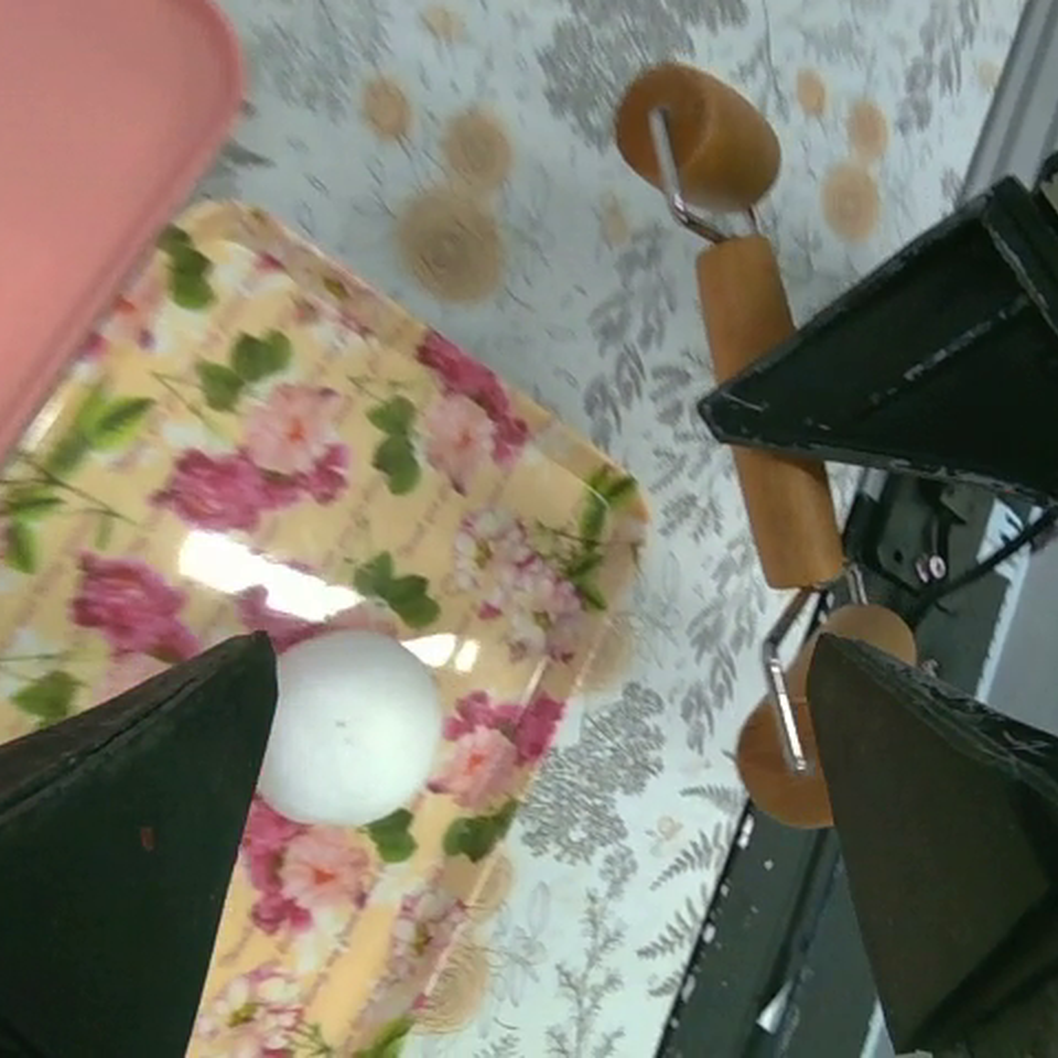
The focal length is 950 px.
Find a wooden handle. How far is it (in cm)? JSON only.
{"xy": [741, 287], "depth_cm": 23.6}
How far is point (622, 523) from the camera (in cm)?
40.1
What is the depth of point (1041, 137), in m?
0.541
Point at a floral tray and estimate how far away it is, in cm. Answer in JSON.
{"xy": [281, 474], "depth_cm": 33.8}
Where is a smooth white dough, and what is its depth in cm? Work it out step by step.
Position in the image: (353, 743)
Opposite edges: (339, 824), (371, 632)
Size in pixels = √((371 - 339)² + (824 - 632)²) = 195 px
True size ≈ 6.5 cm
Distance from the camera = focal length · true size / size in pixels = 950 · 6.5 / 195 = 31.7 cm
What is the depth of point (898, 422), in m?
0.216
